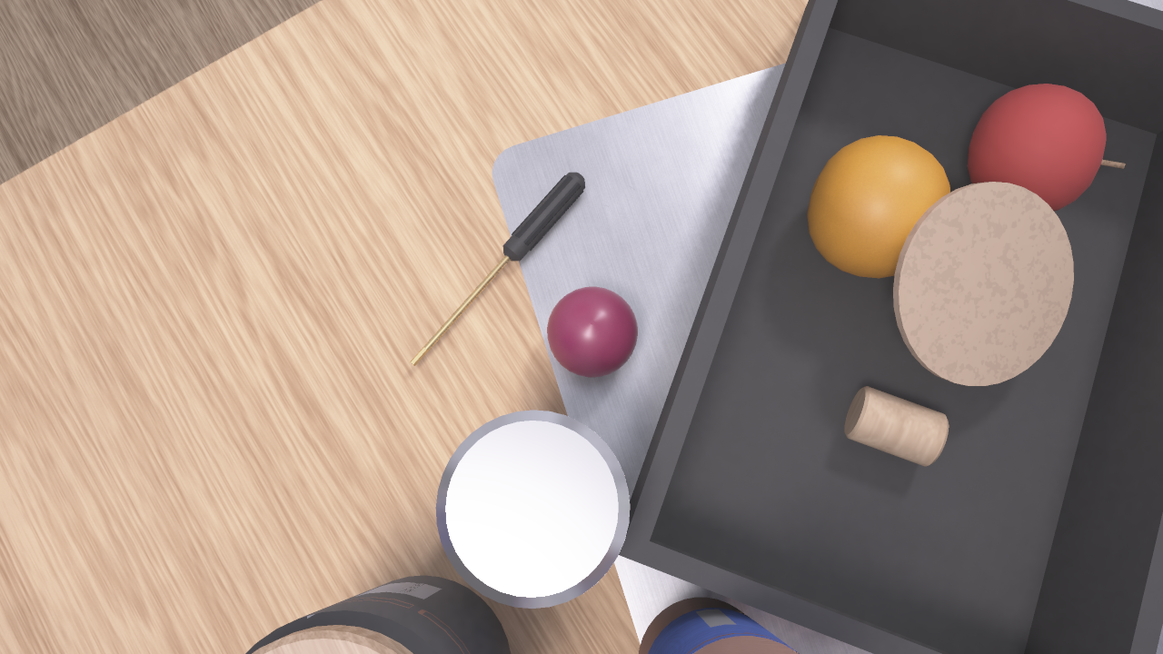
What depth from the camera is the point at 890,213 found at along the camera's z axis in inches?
14.21

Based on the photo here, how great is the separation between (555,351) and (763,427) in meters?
0.108

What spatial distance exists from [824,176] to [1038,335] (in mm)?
121

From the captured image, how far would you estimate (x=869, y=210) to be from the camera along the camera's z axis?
1.191 ft

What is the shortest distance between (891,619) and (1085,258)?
0.204 m

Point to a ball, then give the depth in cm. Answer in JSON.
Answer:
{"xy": [592, 331], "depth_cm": 37.5}

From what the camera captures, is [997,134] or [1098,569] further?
[997,134]

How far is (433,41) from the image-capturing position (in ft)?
1.484

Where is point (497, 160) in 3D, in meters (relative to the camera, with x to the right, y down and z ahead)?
(-0.044, -0.087, 0.437)

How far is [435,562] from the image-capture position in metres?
0.397

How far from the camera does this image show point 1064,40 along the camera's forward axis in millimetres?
394

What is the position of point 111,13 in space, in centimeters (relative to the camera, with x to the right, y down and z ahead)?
(-66.9, -44.7, 119.8)

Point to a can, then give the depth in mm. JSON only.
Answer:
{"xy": [532, 509], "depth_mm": 282}

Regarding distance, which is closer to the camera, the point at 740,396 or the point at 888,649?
the point at 888,649

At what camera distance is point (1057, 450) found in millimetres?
401

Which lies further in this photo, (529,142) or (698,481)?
(529,142)

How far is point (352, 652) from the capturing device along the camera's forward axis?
244 millimetres

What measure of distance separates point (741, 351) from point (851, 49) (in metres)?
0.174

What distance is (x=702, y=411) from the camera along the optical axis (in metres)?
0.407
